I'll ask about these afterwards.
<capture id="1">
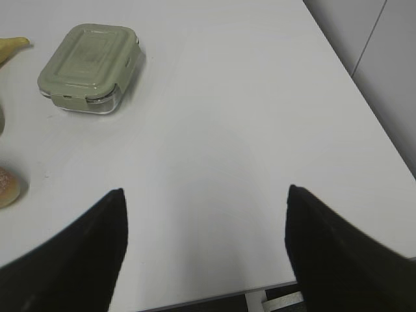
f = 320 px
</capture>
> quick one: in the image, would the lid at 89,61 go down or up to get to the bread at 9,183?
down
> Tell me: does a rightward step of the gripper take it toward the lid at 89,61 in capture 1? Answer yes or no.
no
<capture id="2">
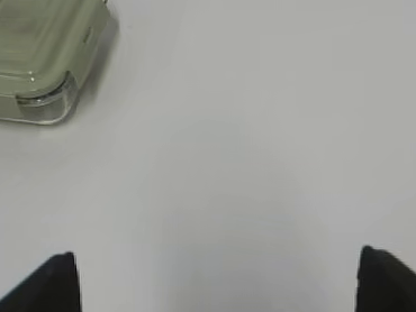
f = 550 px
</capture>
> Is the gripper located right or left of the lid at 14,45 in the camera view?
right
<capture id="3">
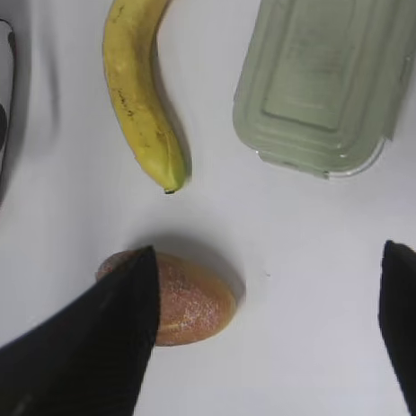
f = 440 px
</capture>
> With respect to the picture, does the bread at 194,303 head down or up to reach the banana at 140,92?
up
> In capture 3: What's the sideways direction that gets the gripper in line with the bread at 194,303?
left
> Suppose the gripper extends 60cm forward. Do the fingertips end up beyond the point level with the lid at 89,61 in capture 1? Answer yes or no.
yes
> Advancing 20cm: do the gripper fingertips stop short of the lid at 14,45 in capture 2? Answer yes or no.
yes
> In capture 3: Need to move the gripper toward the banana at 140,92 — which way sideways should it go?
left
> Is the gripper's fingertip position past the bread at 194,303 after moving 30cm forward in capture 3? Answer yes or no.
yes
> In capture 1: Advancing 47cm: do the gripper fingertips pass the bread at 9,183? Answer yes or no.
yes
